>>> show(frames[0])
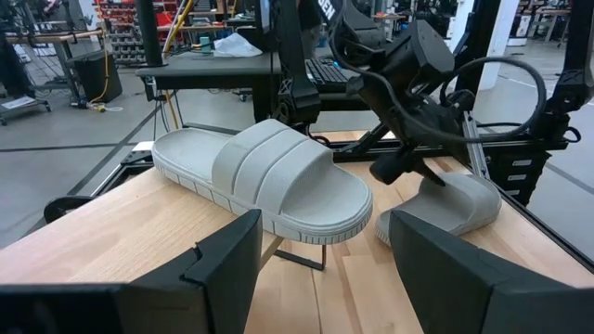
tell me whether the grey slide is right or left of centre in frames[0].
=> Right
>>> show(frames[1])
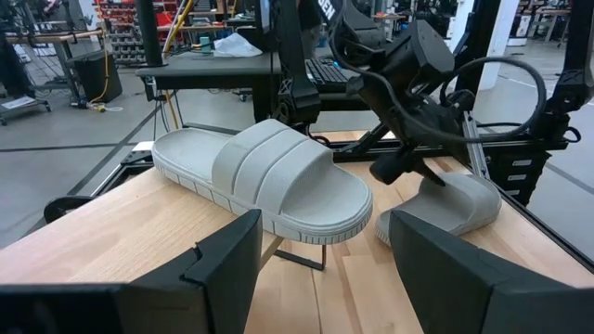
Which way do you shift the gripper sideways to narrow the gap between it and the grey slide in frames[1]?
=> Right
